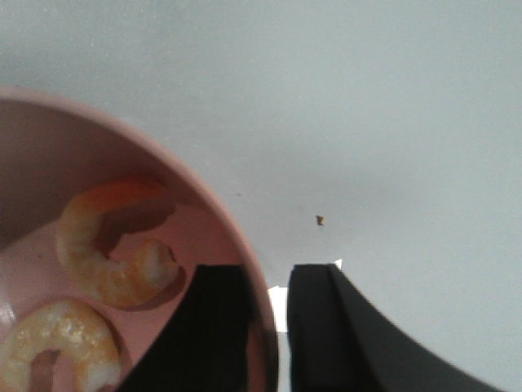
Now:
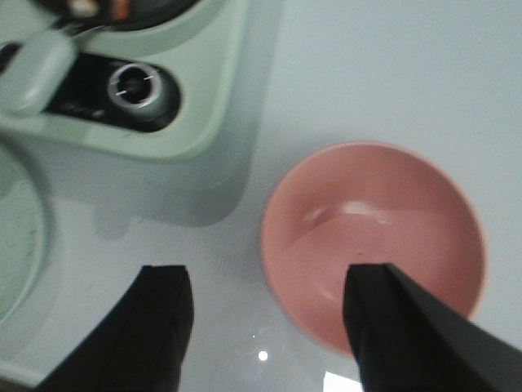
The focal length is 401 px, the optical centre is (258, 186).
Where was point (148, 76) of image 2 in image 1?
out of view
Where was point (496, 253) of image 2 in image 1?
[345, 248]
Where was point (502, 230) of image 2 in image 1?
[355, 205]
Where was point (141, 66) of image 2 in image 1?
out of view
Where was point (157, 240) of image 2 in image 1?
out of view
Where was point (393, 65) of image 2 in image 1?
out of view
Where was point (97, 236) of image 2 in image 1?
out of view
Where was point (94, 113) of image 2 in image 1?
out of view
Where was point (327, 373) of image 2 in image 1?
out of view
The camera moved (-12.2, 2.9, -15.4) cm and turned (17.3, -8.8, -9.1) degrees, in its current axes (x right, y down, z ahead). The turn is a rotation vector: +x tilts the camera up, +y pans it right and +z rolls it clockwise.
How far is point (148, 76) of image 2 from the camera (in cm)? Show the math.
In image 1: out of view, so can't triangulate
Depth ≈ 25.8 cm
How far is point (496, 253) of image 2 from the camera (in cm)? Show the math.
In image 1: (345, 248)
Lens distortion: small
Without the rotation = (345, 248) rotated by (-17.3, 8.8, 9.1) degrees = (402, 410)
Shift in y = 410 - 253 = 157 px
Pixels from centre = 410 - 186 = 224 px
Depth = (focal length × move down - pixels from centre × move ahead) / shift = (401 × 2.9 - 224 × (-15.4)) / 157 = (1162.9 - (-3449.6)) / 157 = 4612.5 / 157 = 29.4 cm
